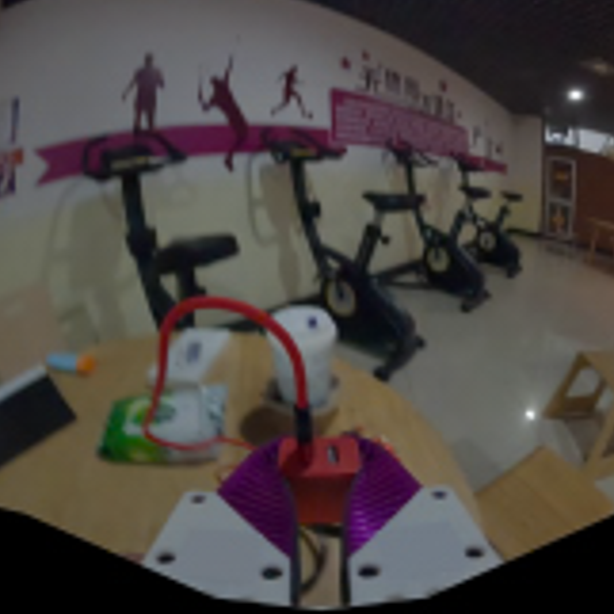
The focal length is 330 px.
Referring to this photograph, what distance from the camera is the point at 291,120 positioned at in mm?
2218

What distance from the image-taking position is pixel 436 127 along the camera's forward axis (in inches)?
133.62

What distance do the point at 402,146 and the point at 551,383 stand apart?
2554 mm

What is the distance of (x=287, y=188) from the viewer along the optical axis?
240.8 cm

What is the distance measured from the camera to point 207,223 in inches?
82.87

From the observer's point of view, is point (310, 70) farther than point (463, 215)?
No

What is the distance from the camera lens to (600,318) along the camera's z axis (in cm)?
239.8

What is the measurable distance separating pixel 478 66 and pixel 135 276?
4610mm

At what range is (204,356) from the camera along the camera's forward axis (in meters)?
0.60

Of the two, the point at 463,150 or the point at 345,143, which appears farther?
the point at 463,150

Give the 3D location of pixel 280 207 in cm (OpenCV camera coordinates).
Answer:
(-20.3, -74.3, 242.4)

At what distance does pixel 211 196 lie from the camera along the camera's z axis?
2.05m

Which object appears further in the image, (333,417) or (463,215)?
(463,215)

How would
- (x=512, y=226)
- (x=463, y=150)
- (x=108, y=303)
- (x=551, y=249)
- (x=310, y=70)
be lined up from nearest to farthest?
(x=108, y=303)
(x=310, y=70)
(x=463, y=150)
(x=551, y=249)
(x=512, y=226)

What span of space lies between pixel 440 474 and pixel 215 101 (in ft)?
7.41

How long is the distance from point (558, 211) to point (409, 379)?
6.16m

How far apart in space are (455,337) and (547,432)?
110.0 centimetres

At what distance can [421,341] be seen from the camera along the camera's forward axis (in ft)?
7.14

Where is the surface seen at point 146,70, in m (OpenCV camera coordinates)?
(-0.985, -1.419, 1.437)

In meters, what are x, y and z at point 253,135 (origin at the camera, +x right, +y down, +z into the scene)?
(-0.380, -1.188, 2.080)

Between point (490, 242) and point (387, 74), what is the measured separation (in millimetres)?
2410

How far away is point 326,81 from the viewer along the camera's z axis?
7.460 feet

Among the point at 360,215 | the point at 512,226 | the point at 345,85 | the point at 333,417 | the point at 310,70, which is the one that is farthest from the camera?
the point at 512,226
